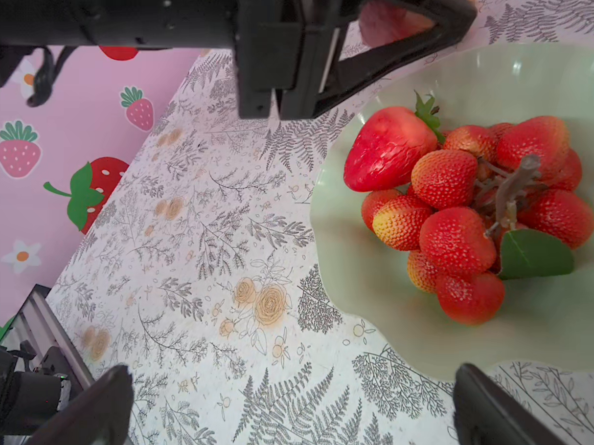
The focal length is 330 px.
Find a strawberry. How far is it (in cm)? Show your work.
Location: (385, 150)
Edge pixels: (354, 190), (433, 97)
Size in pixels = √((433 - 354)² + (190 - 97)²) = 122 px
True size ≈ 9.1 cm
Distance = focal length × true size / size in pixels = 330 × 9.1 / 122 = 24.6 cm
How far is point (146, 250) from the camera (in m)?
0.511
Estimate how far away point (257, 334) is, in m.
0.325
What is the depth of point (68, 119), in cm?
66.6
